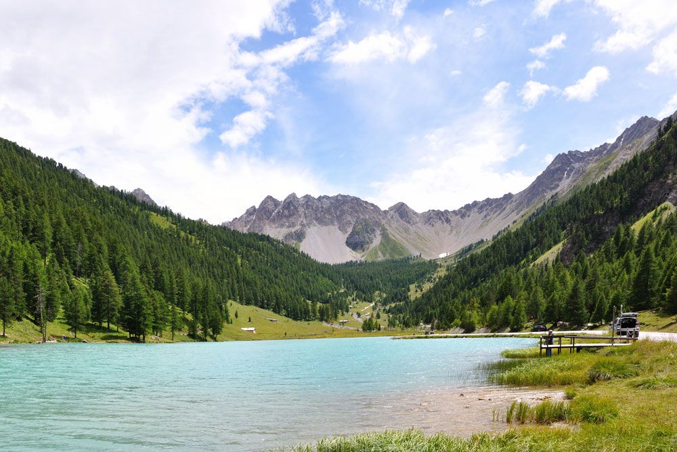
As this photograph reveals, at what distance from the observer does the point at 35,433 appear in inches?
735

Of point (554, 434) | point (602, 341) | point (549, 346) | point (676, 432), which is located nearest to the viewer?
point (676, 432)

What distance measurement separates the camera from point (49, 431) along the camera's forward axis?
19.2 m

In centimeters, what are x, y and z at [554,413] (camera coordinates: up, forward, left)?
(-835, 1792, -964)

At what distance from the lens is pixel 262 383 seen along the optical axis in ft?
118

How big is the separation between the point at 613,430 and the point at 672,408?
417 cm

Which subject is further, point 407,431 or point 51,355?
point 51,355

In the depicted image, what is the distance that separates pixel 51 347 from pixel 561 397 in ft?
270

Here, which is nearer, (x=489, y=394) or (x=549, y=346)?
(x=489, y=394)

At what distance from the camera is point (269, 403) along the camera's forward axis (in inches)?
1042

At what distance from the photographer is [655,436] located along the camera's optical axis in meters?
11.8

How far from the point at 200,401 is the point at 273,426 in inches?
377

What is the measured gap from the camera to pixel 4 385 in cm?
3148

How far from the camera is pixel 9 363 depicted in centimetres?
4650

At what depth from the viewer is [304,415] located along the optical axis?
74.0 feet

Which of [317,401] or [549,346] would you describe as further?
[549,346]

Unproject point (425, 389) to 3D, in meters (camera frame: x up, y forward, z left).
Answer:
(-12.59, 30.95, -6.72)

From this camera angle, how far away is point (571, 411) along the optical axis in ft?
58.0

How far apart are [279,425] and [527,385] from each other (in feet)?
65.9

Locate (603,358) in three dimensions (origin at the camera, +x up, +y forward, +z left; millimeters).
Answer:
(-9788, 29578, -19551)

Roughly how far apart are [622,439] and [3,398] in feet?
113

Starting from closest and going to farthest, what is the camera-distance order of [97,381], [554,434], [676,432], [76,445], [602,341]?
[676,432] → [554,434] → [76,445] → [97,381] → [602,341]

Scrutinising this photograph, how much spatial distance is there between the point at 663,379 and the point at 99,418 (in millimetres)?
29698
